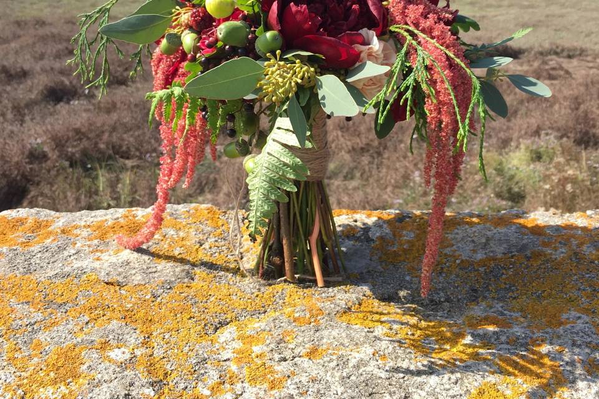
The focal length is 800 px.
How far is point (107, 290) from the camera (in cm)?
97.5
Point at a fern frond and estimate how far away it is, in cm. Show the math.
Position in the image: (274, 176)
Edges: (254, 235), (290, 122)
Span in the image = √((290 - 254)² + (235 - 122)²) = 119 px
Physical span ≈ 12.4 cm
Distance from the camera = focal length × physical span / span in the image = 800 × 12.4 / 119 = 83.4 cm
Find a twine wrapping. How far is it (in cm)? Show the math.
Position in the image: (316, 152)
Edges: (312, 181), (321, 110)
Span in the image = √((321 - 312)² + (181 - 110)²) = 72 px
Physical span ≈ 8.7 cm
Distance from the camera = focal length × physical span / span in the image = 800 × 8.7 / 72 = 96.7 cm
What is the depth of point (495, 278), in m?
1.03
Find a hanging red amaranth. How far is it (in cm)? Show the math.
Position in the image: (171, 148)
Edges: (150, 239), (184, 52)
Span in the image = √((184 - 150)² + (239 - 52)²) = 190 px
Physical span ≈ 22.6 cm
Distance from the camera = focal length × physical span / span in the image = 800 × 22.6 / 190 = 95.2 cm
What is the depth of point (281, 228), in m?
1.01
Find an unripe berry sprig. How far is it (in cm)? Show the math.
Position in the image: (284, 78)
Edges: (259, 86), (317, 68)
Span in the image = √((317 - 259)² + (86 - 68)²) = 61 px
Physical span ≈ 6.3 cm
Distance from the camera = focal length × physical span / span in the image = 800 × 6.3 / 61 = 82.6 cm
